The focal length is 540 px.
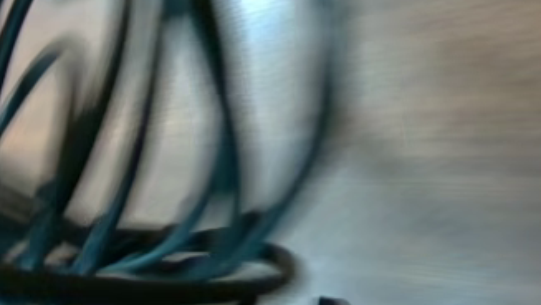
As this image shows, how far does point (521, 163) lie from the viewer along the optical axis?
0.631 feet

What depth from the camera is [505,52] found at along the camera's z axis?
185mm

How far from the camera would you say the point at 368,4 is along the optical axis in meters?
0.21

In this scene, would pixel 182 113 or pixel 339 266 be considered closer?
pixel 339 266

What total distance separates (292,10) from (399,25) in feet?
0.17

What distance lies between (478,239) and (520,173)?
0.03 meters

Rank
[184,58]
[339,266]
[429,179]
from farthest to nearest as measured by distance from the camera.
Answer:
[184,58], [339,266], [429,179]

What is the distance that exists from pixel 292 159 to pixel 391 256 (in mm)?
63

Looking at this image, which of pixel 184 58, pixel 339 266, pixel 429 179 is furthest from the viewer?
pixel 184 58

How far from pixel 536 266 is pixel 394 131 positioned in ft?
0.24

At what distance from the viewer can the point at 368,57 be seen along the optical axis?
21.7 cm

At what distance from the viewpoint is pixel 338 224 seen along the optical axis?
24.9cm

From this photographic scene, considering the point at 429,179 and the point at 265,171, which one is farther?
the point at 265,171

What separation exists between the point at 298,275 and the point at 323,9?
5.20 inches

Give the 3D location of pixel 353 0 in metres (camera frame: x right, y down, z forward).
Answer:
(0.034, -0.062, 0.214)

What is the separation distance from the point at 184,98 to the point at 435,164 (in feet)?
0.45

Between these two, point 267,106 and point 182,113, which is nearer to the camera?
point 267,106

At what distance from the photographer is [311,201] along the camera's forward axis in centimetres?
25.5

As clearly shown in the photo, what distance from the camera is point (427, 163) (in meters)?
0.21

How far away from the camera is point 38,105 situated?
372mm

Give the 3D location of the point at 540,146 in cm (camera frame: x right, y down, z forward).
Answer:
(9.6, -0.2, 18.7)

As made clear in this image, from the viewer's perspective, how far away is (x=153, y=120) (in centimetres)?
30.6

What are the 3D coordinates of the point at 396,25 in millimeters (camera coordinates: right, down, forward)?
(49, -50, 206)
